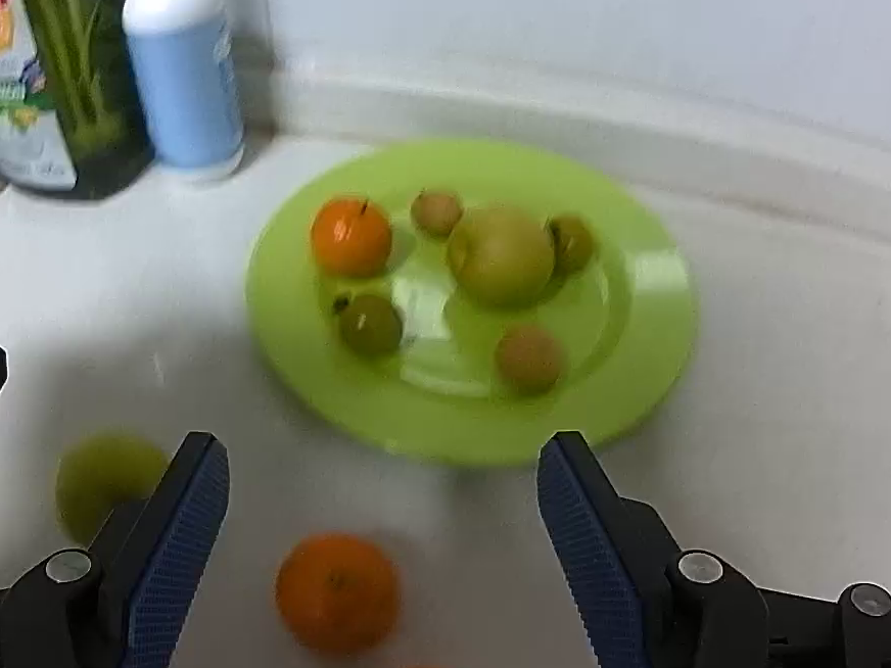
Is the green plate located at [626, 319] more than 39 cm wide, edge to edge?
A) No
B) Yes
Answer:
A
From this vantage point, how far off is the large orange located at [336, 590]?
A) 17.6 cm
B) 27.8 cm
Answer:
A
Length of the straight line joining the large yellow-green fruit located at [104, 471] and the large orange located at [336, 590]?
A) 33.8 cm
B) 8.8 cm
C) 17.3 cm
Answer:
B
